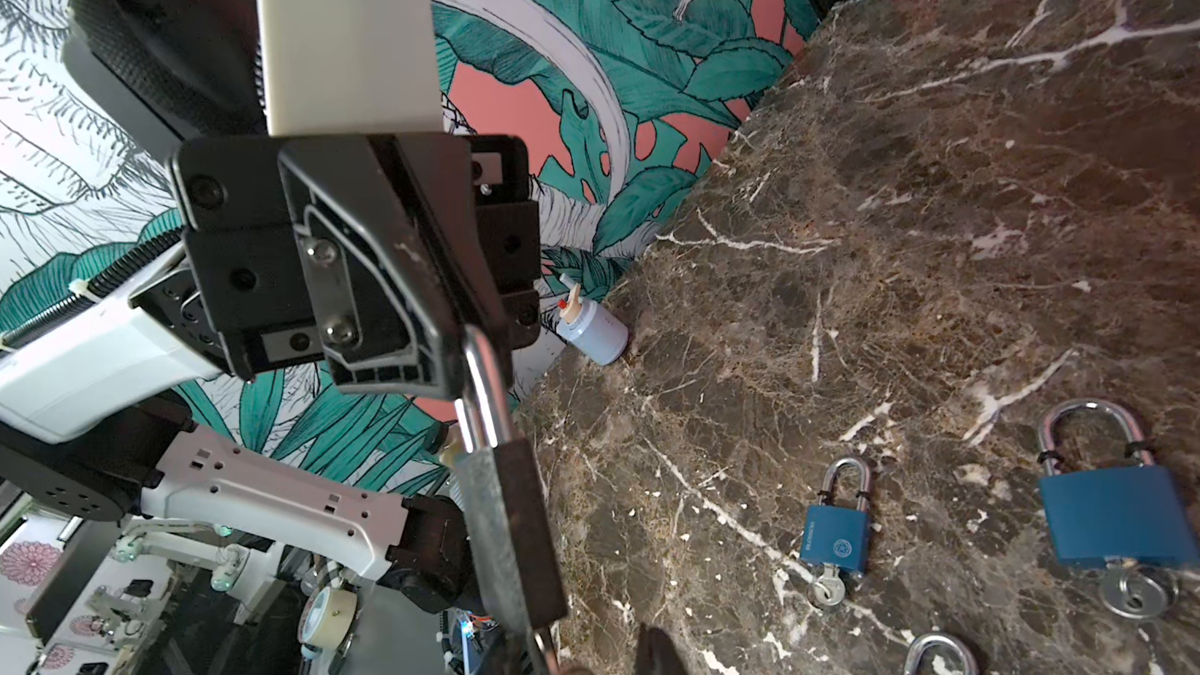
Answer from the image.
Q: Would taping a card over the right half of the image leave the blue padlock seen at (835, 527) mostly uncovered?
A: no
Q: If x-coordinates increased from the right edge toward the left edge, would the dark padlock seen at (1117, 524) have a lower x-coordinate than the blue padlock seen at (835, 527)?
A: yes
